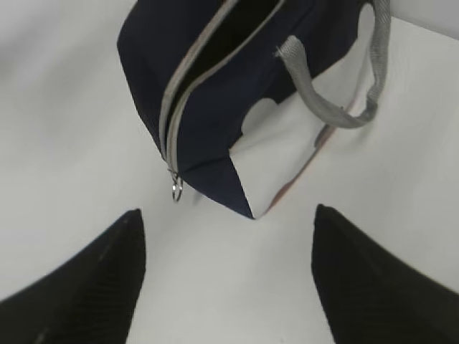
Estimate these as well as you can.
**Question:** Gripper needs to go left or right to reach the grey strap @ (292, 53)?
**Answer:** right

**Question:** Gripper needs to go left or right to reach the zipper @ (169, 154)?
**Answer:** left

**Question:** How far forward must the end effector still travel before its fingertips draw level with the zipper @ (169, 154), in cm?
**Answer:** 17.7 cm

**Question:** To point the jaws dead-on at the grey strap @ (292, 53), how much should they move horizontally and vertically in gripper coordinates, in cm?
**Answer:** right 4.0 cm / up 4.4 cm

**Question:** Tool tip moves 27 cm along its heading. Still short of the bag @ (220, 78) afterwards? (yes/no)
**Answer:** no

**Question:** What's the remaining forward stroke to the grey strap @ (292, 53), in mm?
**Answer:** 112 mm

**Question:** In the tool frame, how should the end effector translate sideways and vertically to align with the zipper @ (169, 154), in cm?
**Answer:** left 4.7 cm / down 4.8 cm

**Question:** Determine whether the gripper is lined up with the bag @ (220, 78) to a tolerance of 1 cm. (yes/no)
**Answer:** no

